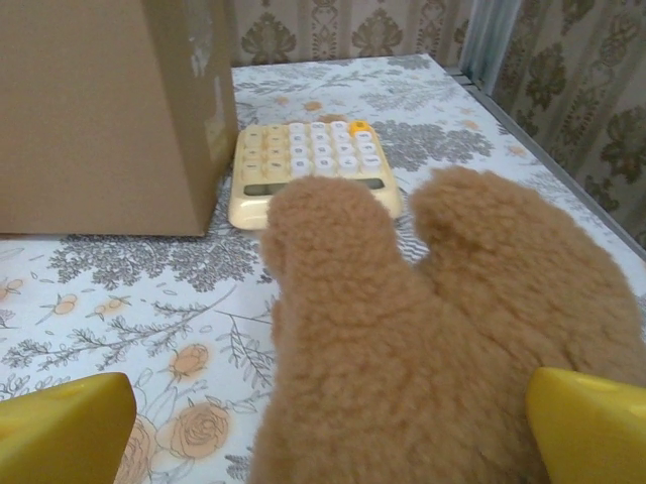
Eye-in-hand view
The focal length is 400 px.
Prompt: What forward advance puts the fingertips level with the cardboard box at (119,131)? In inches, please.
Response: 6.2 inches

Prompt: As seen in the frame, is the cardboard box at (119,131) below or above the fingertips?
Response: above

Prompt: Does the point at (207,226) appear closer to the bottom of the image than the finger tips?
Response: no

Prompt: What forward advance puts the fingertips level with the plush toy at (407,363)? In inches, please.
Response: 0.3 inches

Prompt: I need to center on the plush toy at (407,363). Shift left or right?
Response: right

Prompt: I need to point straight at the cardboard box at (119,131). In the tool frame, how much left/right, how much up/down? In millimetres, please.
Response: left: 117 millimetres, then up: 35 millimetres

